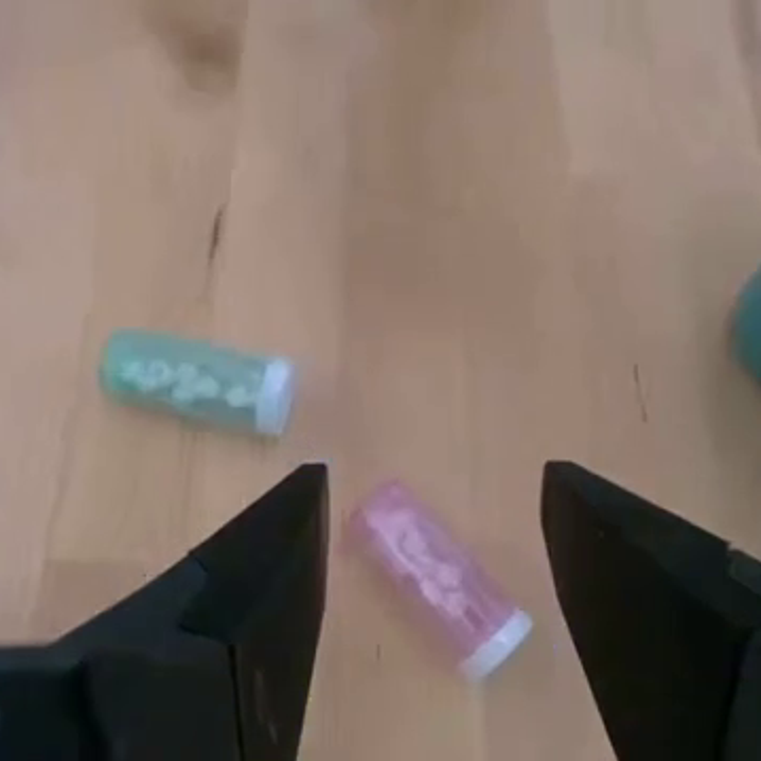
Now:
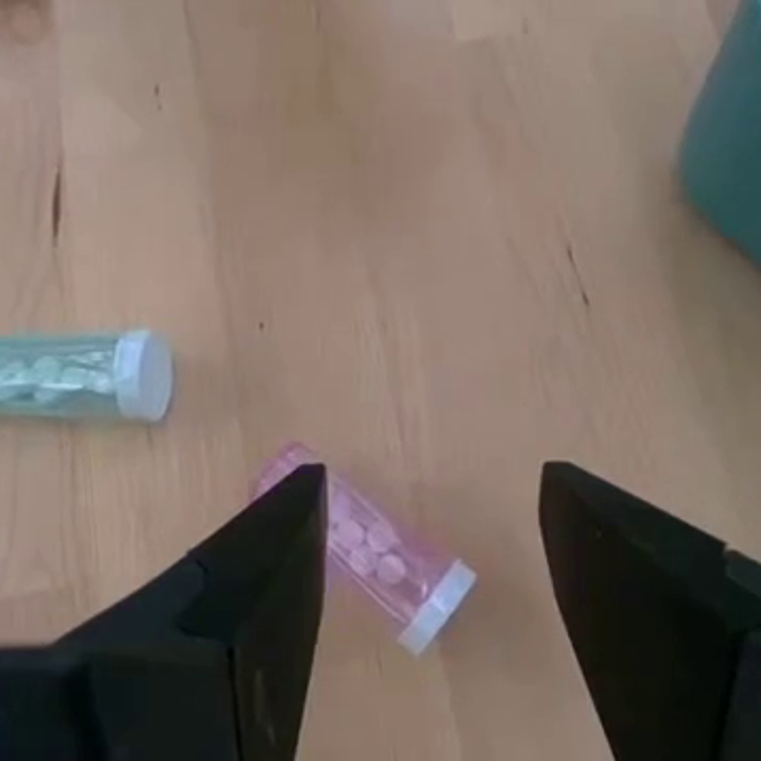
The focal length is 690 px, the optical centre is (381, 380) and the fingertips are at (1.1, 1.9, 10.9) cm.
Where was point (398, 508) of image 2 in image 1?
[468, 552]
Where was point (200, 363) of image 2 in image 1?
[315, 396]
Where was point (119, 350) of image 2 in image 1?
[268, 374]
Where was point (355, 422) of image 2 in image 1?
[441, 473]
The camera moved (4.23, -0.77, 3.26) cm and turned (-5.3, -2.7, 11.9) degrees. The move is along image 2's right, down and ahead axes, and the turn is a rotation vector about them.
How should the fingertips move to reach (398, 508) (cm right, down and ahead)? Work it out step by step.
Same point in image 1: (468, 552)
Lens distortion: small
Corrected for the turn = (468, 552) rotated by (5.3, 2.7, -11.9) degrees = (526, 462)
Disparity in x = 526 - 398 = 128 px
Pixels from centre = 526 - 381 = 145 px
Depth = (focal length * move right - pixels from centre * move ahead) / disparity = (690 * 4.23 - 145 * 3.26) / 128 = (2918.7 - 472.7) / 128 = 2446 / 128 = 19.1 cm
Right of the camera = (x - centre x) * depth / focal length = (398 - 381) * 19.1 / 690 = 0.5 cm
Down from the camera = (y - centre y) * depth / focal length = (508 - 380) * 19.1 / 690 = 3.5 cm
From the fingertips = (right, down, depth) - fingertips = (0.5, 3.5, 19.1) - (1.1, 1.9, 10.9) = (-0.6, 1.6, 8.2) cm
Would closing now pinch that exact spot? no
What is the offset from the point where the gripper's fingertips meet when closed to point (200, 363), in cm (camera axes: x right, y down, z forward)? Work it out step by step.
Same point in image 1: (315, 396)
Lens distortion: small
Corrected for the turn = (315, 396) rotated by (5.3, 2.7, -11.9) degrees = (346, 342)
Disparity in x = 346 - 200 = 146 px
Pixels from centre = 346 - 381 = -35 px
Depth = (focal length * move right - pixels from centre * move ahead) / disparity = (690 * 4.23 - (-35) * 3.26) / 146 = (2918.7 - (-114.1)) / 146 = 3032.8 / 146 = 20.8 cm
Right of the camera = (x - centre x) * depth / focal length = (200 - 381) * 20.8 / 690 = -5.5 cm
Down from the camera = (y - centre y) * depth / focal length = (363 - 380) * 20.8 / 690 = -0.5 cm
From the fingertips = (right, down, depth) - fingertips = (-5.5, -0.5, 20.8) - (1.1, 1.9, 10.9) = (-6.6, -2.4, 9.9) cm
Would closing now pinch that exact spot? no
